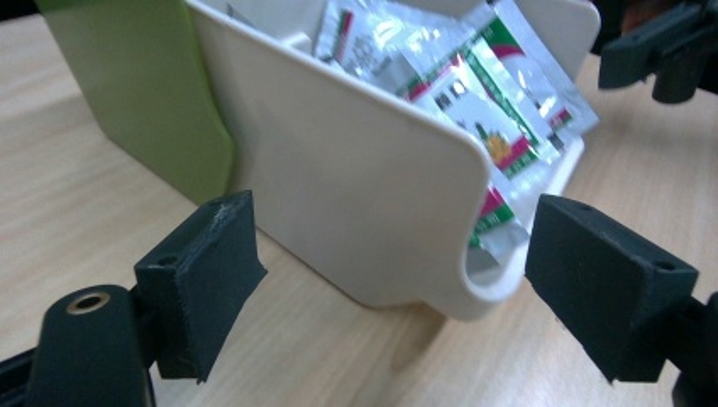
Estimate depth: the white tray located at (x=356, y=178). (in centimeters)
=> 12.5 cm
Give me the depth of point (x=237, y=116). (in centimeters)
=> 14.6 cm
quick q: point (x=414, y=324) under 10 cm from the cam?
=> no
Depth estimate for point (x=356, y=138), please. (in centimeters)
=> 11.3 cm
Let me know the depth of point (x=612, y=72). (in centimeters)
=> 16.5 cm
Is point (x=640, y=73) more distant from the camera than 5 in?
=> yes
